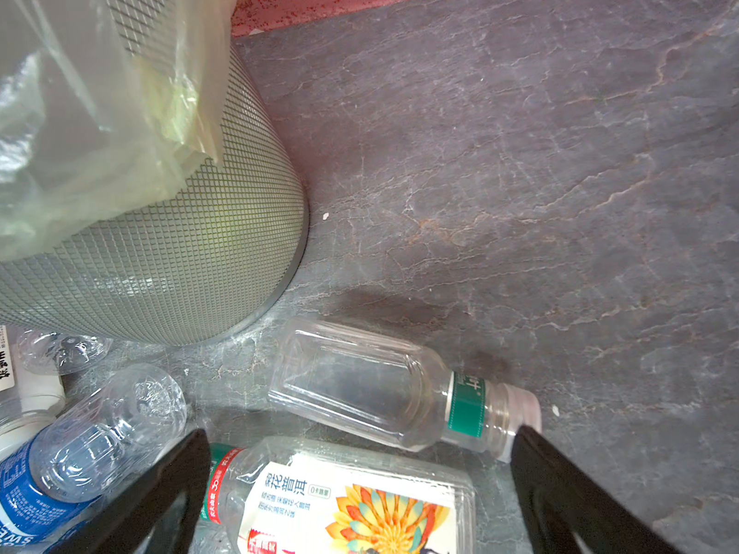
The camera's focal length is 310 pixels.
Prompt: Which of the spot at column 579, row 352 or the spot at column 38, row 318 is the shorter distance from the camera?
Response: The spot at column 38, row 318

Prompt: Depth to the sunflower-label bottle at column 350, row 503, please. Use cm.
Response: 16.6 cm

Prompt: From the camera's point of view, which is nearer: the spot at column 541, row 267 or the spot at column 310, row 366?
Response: The spot at column 310, row 366

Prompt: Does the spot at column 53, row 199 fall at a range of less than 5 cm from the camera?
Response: Nope

